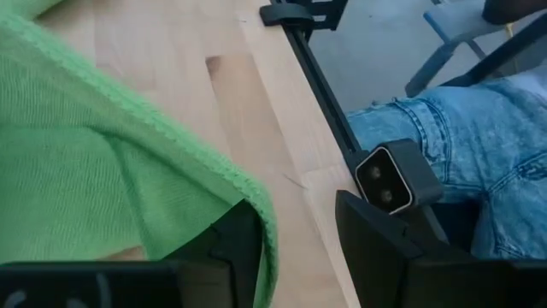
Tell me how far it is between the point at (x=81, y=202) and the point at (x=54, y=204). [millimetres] 17
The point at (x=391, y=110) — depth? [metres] 0.480
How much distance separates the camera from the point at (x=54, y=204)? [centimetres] 16.4
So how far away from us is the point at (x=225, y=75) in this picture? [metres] 0.261
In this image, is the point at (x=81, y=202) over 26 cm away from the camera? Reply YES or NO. NO.
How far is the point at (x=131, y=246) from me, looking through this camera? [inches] 6.3
